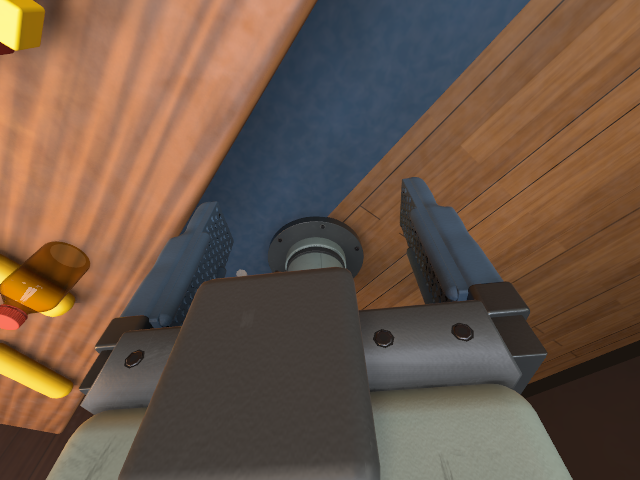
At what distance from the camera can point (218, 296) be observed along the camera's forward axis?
0.054 metres

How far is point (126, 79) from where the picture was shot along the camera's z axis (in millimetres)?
321

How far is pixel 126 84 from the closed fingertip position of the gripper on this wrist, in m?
0.313

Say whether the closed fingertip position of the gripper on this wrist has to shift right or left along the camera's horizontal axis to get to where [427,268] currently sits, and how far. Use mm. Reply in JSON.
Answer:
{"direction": "right", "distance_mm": 47}

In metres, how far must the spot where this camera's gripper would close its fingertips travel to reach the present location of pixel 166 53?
0.284

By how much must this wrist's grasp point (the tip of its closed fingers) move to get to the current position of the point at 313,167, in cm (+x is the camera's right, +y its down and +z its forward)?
(-2.2, -28.1, 102.6)

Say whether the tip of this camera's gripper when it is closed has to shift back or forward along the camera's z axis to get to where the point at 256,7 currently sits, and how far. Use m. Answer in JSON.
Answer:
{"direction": "forward", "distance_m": 0.127}

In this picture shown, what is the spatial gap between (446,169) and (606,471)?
2.564 meters

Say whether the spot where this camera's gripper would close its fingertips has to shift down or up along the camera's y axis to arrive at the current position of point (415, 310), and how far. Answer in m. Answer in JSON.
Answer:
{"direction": "down", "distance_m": 0.033}

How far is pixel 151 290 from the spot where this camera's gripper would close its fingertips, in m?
0.084

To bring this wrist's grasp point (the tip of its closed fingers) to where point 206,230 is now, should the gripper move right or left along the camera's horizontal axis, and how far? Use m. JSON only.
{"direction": "left", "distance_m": 0.049}

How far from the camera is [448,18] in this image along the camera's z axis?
0.886 metres

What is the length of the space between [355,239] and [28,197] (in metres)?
1.124

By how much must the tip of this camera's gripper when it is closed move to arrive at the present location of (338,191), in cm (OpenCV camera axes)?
(8.5, -19.5, 109.7)

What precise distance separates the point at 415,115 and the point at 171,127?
94.1 cm

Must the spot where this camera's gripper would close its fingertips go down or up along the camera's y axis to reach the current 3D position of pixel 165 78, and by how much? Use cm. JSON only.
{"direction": "up", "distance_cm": 16.4}

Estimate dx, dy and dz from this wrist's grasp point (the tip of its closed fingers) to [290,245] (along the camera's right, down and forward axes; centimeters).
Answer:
(-13.7, 4.1, 123.2)

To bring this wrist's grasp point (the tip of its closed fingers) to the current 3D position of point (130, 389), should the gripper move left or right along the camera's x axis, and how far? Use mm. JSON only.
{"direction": "left", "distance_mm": 38}

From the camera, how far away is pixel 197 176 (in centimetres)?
39.6

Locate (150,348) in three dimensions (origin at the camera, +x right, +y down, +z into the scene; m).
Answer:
(-0.043, 0.027, 0.073)
